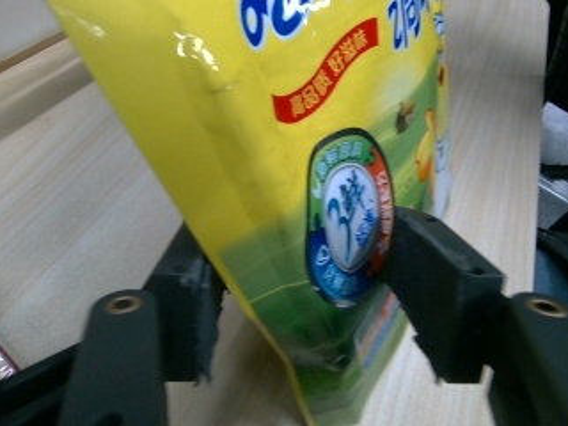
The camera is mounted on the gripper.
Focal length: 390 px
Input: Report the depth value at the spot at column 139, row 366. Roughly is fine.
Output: 5 centimetres
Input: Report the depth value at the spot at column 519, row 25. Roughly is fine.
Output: 36 centimetres
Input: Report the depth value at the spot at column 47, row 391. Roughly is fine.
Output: 6 centimetres
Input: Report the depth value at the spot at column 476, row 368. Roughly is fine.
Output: 8 centimetres
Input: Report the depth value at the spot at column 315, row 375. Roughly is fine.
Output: 10 centimetres
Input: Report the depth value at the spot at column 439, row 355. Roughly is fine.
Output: 8 centimetres
